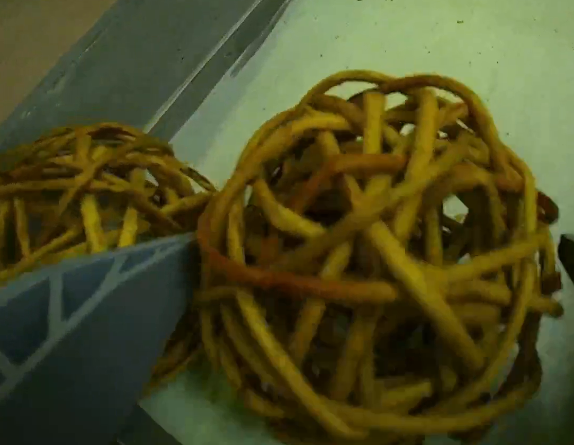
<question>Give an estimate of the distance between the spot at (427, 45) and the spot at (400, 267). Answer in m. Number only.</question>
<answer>0.131</answer>
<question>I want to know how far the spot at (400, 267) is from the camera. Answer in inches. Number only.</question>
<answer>3.4</answer>
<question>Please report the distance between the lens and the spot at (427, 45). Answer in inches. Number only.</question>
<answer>7.4</answer>
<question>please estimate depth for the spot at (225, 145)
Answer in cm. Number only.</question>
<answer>19.9</answer>
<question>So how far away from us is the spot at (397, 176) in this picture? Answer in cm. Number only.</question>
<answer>9.5</answer>
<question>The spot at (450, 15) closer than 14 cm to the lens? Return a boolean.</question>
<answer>false</answer>
